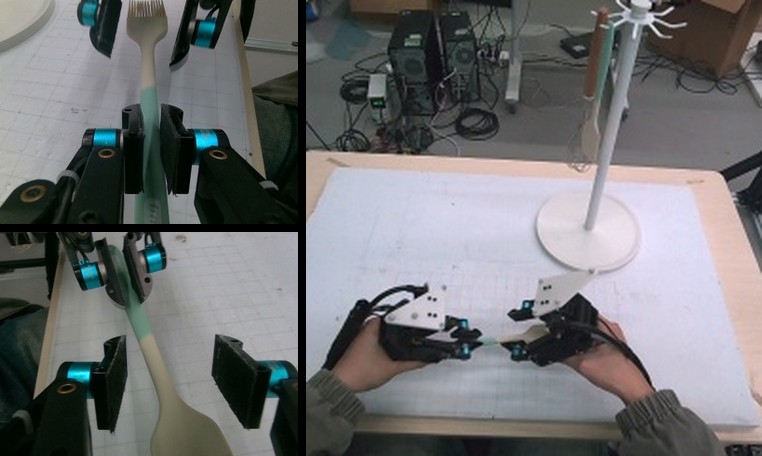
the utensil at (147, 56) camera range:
5.2 in
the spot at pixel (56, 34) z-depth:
10.1 in
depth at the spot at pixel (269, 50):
43.6 in
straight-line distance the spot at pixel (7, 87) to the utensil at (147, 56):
6.7 in
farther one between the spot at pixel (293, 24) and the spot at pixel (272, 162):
the spot at pixel (293, 24)
